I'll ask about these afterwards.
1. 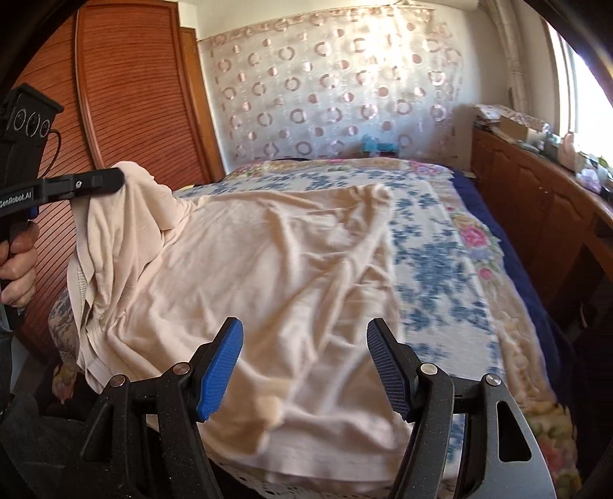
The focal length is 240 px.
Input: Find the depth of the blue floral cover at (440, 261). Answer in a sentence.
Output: In this image, the depth of the blue floral cover at (440, 261) is roughly 23.3cm.
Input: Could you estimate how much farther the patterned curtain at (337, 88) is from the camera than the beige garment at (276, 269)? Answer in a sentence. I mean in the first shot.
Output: The depth offset of the patterned curtain at (337, 88) relative to the beige garment at (276, 269) is 133.2cm.
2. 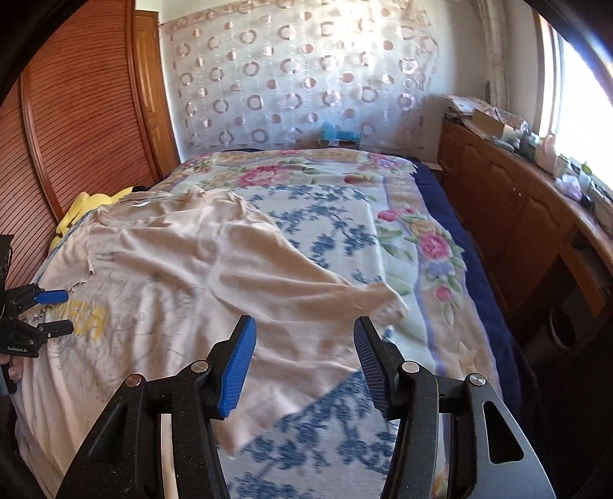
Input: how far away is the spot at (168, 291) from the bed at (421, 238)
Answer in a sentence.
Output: From the bed at (421, 238) to the spot at (168, 291) it is 66.8cm.
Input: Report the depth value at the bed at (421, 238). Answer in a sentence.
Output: In this image, the depth of the bed at (421, 238) is roughly 65.5cm.
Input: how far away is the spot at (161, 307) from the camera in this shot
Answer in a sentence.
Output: From the look of it, the spot at (161, 307) is 20.8cm from the camera.
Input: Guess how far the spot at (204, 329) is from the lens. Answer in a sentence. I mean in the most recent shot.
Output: The depth of the spot at (204, 329) is 18.9cm.
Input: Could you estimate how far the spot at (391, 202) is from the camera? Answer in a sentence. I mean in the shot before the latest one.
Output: The z-distance from the camera to the spot at (391, 202) is 32.2cm.
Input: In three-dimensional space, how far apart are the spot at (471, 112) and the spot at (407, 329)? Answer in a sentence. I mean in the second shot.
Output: The spot at (407, 329) lies at a distance from the spot at (471, 112) of about 167.5cm.
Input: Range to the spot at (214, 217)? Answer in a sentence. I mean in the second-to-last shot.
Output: The distance from the camera to the spot at (214, 217) is 38.5cm.
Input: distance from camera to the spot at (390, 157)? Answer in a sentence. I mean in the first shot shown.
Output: In camera coordinates, the spot at (390, 157) has a depth of 168.6cm.
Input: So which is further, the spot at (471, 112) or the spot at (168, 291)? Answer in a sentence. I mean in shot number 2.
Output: Comparing the spot at (471, 112) with the spot at (168, 291), the object at greater depth is the spot at (471, 112).
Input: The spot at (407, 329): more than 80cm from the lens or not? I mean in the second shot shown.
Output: no
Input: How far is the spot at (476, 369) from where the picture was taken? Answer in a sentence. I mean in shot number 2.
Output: In camera coordinates, the spot at (476, 369) has a depth of 34.8cm.
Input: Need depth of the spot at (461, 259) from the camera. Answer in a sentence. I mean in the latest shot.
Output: From the look of it, the spot at (461, 259) is 58.1cm from the camera.
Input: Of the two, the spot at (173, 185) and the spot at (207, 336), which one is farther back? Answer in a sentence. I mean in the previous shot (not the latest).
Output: Comparing the spot at (207, 336) and the spot at (173, 185), the more distant object is the spot at (173, 185).
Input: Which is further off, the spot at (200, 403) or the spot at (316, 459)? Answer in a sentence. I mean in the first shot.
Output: Of the two, the spot at (200, 403) and the spot at (316, 459), the farther is the spot at (316, 459).
